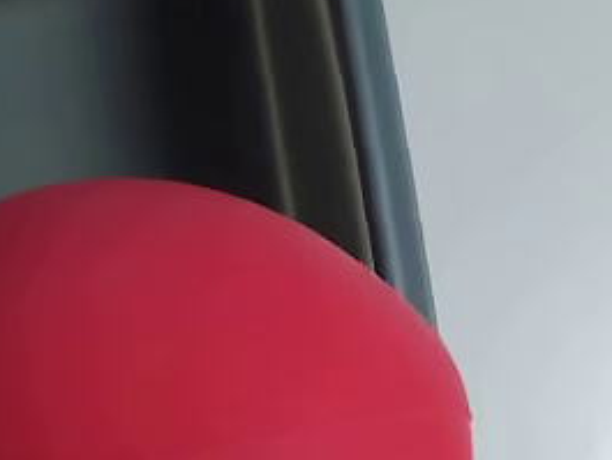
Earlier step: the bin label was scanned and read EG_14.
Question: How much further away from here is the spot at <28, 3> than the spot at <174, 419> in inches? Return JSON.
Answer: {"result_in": 5.9}

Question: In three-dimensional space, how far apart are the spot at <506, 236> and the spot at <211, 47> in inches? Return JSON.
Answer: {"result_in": 3.0}

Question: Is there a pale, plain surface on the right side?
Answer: Yes, there is.

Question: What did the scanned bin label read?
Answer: The bin label read EG_14.

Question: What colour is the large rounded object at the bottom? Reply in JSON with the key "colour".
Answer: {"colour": "red"}

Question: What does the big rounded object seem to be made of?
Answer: It seems to be made of smooth rubber or plastic.

